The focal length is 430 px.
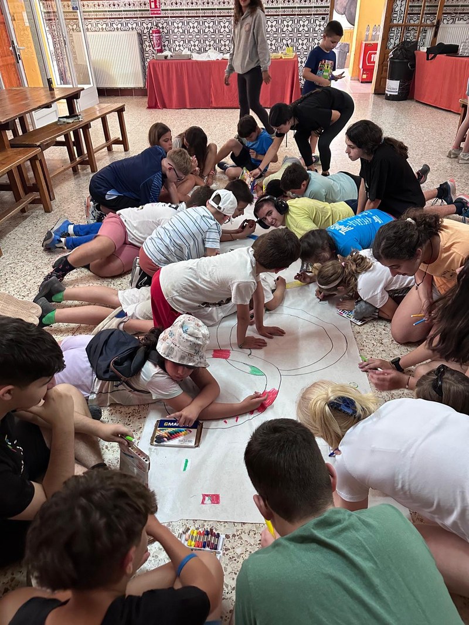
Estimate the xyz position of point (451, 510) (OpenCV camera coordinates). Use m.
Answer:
(0.52, 0.48, 1.03)

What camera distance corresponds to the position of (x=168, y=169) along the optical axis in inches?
123

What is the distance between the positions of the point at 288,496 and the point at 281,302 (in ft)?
5.51

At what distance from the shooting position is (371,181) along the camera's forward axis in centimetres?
277

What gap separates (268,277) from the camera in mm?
2578

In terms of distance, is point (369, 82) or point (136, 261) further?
point (369, 82)

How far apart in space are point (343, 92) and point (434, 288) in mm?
2688

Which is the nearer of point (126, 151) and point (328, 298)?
point (328, 298)

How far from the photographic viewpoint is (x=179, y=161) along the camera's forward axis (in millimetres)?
3086

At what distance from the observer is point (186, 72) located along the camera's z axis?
6727 millimetres

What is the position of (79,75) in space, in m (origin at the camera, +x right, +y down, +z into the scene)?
(-2.41, -3.69, 6.65)

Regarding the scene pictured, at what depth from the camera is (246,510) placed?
140 centimetres

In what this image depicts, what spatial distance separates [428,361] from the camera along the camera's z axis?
1.92 meters

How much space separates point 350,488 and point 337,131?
3.64 m

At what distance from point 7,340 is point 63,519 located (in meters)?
0.53

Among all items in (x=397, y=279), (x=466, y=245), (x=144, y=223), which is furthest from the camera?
(x=144, y=223)

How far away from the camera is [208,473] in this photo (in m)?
1.52

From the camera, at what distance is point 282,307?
245cm

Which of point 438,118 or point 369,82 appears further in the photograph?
point 369,82

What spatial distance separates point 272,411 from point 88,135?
3703 mm

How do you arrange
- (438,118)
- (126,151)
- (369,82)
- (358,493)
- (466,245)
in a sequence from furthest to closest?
(369,82), (438,118), (126,151), (466,245), (358,493)

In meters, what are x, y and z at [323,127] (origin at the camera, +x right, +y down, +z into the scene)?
(0.82, -1.70, 3.92)

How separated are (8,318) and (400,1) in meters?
8.34
